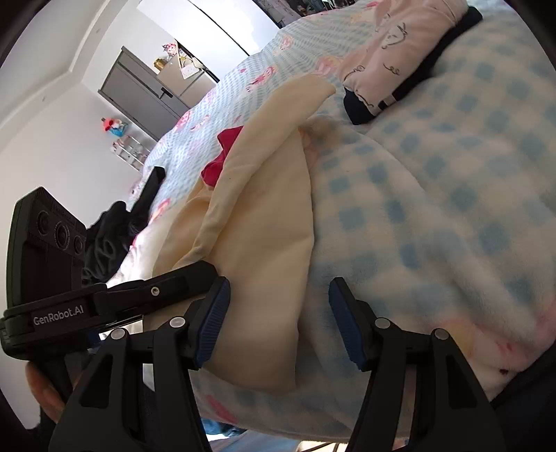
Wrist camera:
Of the spot at (x=367, y=58) and the spot at (x=312, y=210), the one sitting further away is the spot at (x=367, y=58).
The difference in camera distance, the spot at (x=354, y=123) minus the spot at (x=256, y=220), is 61 mm.
Depth-wise, of the spot at (x=334, y=129) and the spot at (x=372, y=346), the nearer is the spot at (x=372, y=346).
The z-distance from the camera to the spot at (x=354, y=346) is 69 mm.
